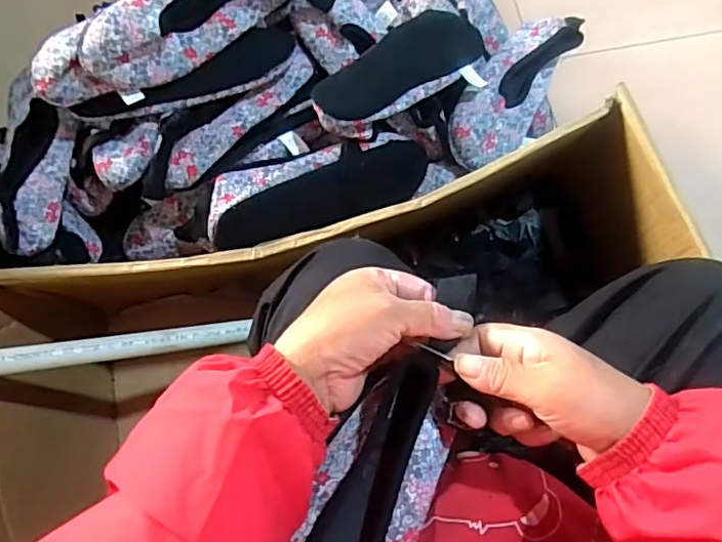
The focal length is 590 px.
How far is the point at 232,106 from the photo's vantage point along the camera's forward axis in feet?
2.26

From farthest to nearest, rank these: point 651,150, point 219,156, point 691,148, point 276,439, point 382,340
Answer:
1. point 691,148
2. point 219,156
3. point 651,150
4. point 382,340
5. point 276,439

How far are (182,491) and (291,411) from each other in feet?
0.22

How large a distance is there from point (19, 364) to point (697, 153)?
0.97 m

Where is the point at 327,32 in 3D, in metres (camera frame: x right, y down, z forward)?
(-0.039, -0.284, 0.693)

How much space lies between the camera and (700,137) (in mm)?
911

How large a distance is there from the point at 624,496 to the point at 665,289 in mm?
215

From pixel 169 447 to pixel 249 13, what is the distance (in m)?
0.53

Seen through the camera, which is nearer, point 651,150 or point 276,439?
point 276,439

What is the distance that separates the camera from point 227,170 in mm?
651

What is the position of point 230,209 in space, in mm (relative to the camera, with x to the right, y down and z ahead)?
(-133, -64, 606)

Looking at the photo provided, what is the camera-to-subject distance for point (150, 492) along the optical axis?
316 mm

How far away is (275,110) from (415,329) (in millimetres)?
420

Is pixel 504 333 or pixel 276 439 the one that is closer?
pixel 276 439

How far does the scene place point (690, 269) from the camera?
474 millimetres

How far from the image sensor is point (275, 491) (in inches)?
12.94

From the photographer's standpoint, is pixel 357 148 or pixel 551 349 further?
pixel 357 148

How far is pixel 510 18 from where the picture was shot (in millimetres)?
1035

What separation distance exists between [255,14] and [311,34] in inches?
2.61

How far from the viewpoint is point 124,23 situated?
60.6 centimetres

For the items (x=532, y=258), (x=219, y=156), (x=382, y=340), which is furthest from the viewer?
(x=532, y=258)

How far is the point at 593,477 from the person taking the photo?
34.6cm

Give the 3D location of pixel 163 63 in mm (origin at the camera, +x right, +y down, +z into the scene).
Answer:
(-213, -227, 643)
